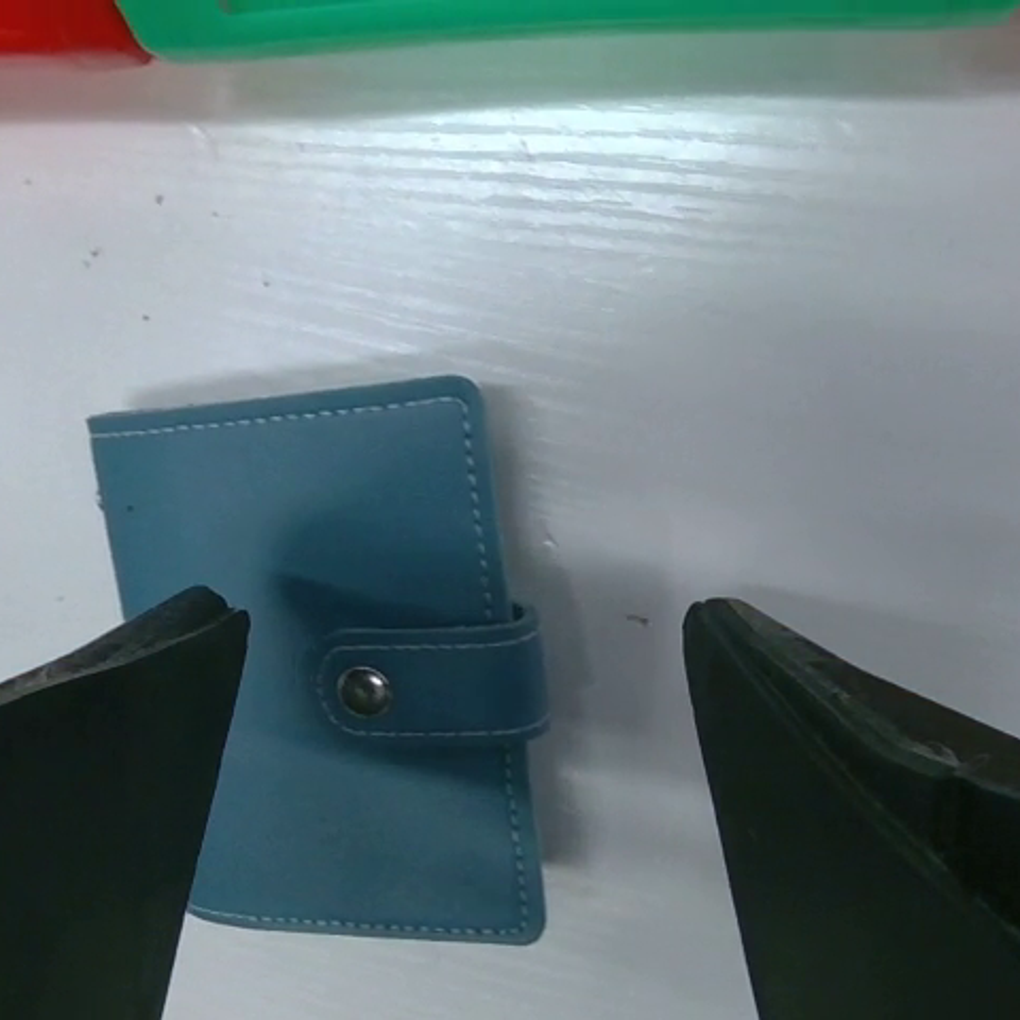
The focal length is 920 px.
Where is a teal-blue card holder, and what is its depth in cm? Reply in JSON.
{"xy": [302, 511], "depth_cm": 16.1}
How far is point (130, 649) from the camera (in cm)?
11.3
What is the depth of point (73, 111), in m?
0.172
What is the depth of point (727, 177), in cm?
15.0
